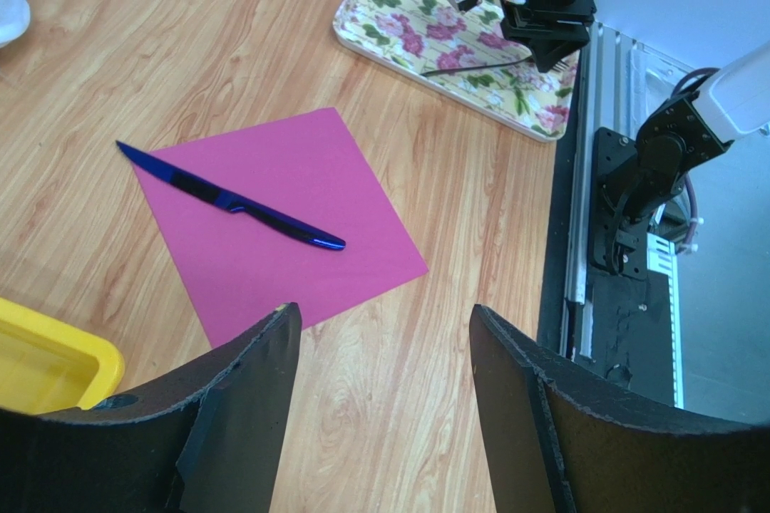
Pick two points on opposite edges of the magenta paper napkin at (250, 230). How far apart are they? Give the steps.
True size ≈ 20.0 cm
Edge pixels: (175, 263), (375, 177)
Size in pixels = sqrt((375 - 175)^2 + (263 - 177)^2) = 218 px
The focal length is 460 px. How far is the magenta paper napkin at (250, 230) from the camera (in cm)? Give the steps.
Depth = focal length * true size / size in pixels = 460 * 20.0 / 218 = 42.2 cm
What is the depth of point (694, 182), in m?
0.598
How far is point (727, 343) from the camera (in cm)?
50.5
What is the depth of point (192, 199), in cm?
39.9
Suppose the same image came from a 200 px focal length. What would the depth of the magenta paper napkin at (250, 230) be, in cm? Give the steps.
Depth = focal length * true size / size in pixels = 200 * 20.0 / 218 = 18.3 cm
